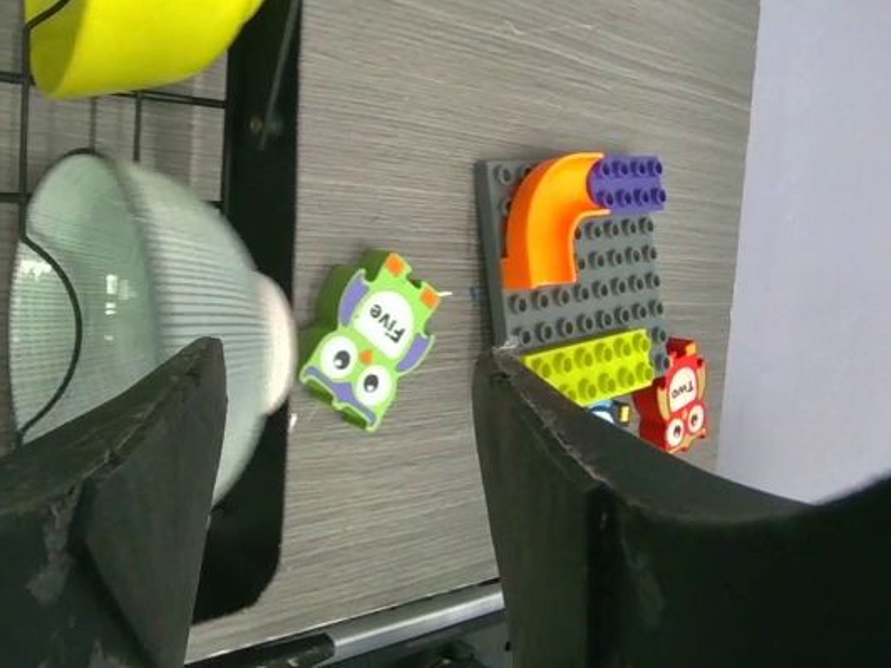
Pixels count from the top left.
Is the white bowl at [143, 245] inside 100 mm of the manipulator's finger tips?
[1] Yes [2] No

1

